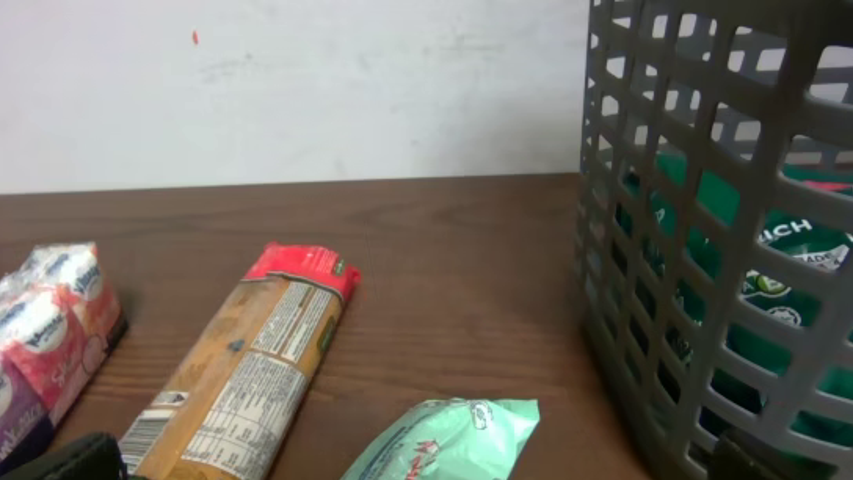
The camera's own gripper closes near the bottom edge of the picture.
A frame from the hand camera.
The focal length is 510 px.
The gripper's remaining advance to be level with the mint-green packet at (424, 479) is 9.3 cm.
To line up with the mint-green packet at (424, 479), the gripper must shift right.
